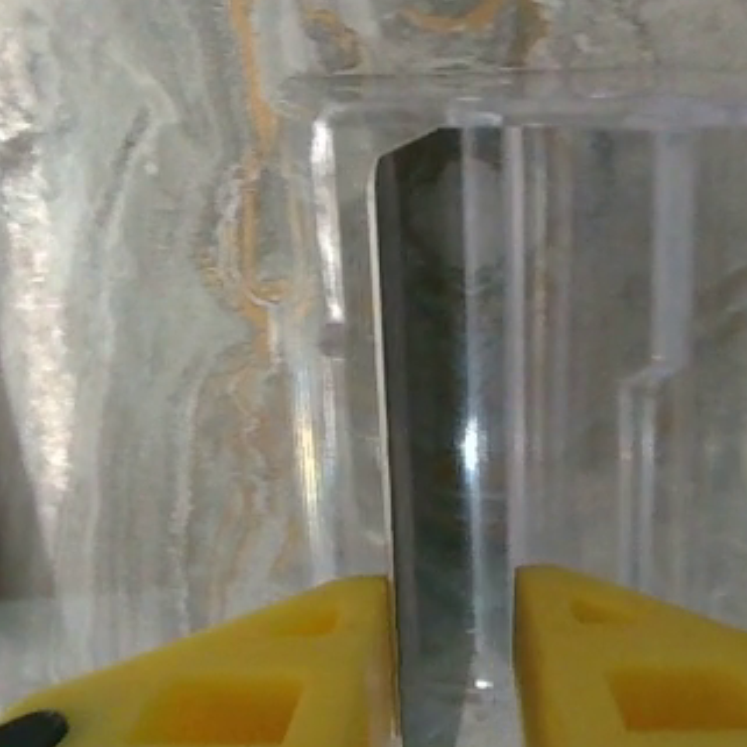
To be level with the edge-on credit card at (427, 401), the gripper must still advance 4.9 cm.
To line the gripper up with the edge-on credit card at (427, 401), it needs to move 0.3 cm left.
